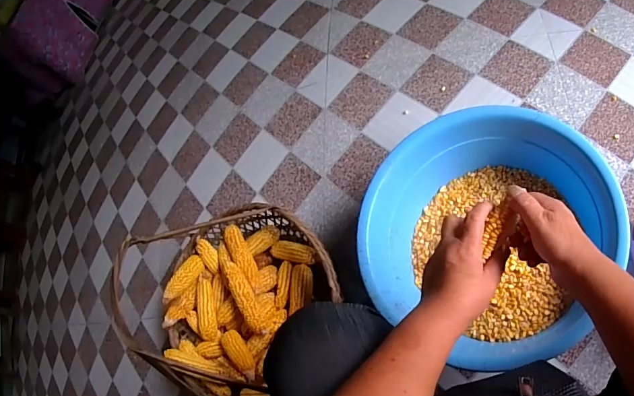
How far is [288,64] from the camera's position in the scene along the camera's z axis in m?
1.21

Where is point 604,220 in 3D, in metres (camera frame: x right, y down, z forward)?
(0.461, 0.025, 0.555)

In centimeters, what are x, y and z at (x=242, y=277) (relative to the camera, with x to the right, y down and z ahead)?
(-16.3, 16.3, 86.5)

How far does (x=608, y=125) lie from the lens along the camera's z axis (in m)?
0.71

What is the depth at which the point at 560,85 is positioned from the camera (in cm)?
79.3

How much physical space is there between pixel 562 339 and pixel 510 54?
0.68 meters

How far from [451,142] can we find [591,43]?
48.8 centimetres

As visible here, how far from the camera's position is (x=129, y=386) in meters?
1.12

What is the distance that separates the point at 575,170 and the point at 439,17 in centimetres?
61.6

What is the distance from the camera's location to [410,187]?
30.32 inches

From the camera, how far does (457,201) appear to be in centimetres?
78.5

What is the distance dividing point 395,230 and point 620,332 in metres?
0.53

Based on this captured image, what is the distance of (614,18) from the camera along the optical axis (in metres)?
0.77

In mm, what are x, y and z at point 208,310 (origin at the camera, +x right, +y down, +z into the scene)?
(-256, 241, 900)

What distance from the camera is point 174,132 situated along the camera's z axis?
1.37 m

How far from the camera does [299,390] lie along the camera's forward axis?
380mm

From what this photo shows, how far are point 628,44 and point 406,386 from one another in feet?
3.08
